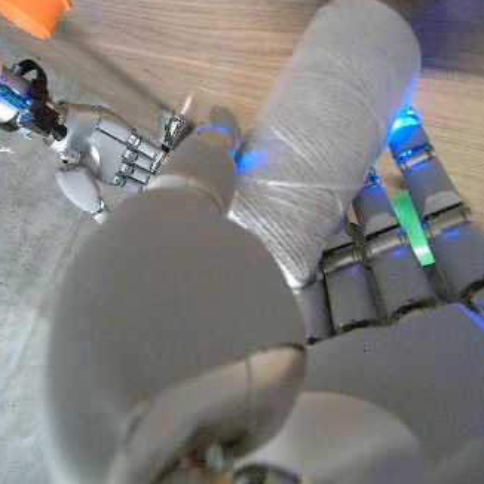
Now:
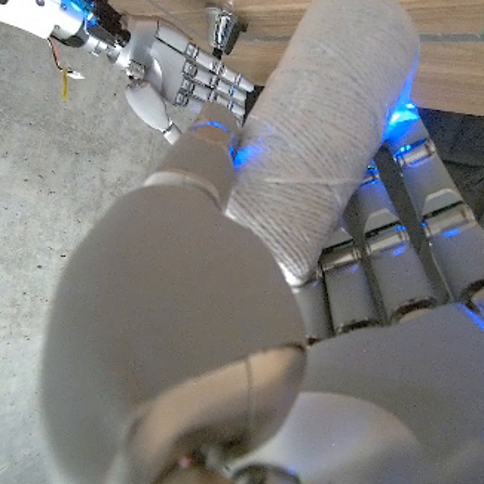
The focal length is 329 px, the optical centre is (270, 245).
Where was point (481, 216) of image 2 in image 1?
hidden
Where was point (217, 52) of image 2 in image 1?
[163, 147]
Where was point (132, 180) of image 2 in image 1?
[59, 234]
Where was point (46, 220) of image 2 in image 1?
out of view
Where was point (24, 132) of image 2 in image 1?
out of view
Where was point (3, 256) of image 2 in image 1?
out of view
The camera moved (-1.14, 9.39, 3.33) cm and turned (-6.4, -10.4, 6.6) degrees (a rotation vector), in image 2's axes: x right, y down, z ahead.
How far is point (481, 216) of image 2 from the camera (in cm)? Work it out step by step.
Match in image 1: hidden, so can't triangulate
Estimated depth: about 68.2 cm
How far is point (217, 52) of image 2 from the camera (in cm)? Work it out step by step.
Match in image 1: (163, 147)
Lens distortion: small, but non-square pixels can throw off triangulation
Estimated depth: about 56.0 cm
